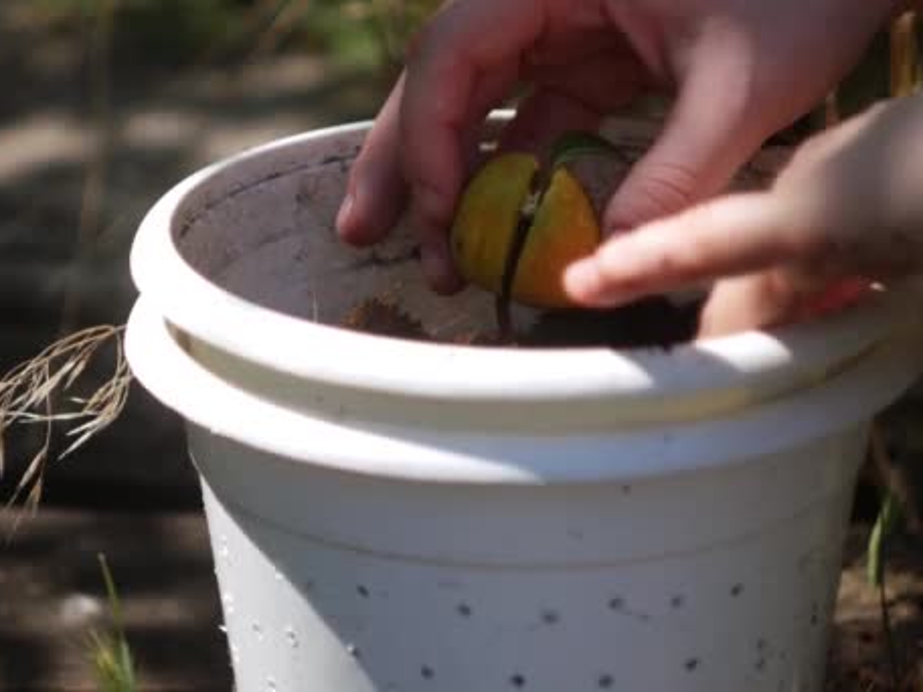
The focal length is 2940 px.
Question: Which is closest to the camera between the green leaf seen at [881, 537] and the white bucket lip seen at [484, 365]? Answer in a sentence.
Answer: In the depth comparison of the green leaf seen at [881, 537] and the white bucket lip seen at [484, 365], the closer one is the white bucket lip.

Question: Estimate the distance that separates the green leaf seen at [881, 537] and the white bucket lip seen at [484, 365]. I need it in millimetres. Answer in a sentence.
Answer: Going straight from the green leaf seen at [881, 537] to the white bucket lip seen at [484, 365] covers 271 millimetres.

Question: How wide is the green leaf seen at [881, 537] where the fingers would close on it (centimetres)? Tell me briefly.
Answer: The green leaf seen at [881, 537] is roughly 0.6 centimetres across.

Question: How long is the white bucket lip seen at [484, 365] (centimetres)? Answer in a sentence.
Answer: The estimated length of the white bucket lip seen at [484, 365] is 20.3 centimetres.

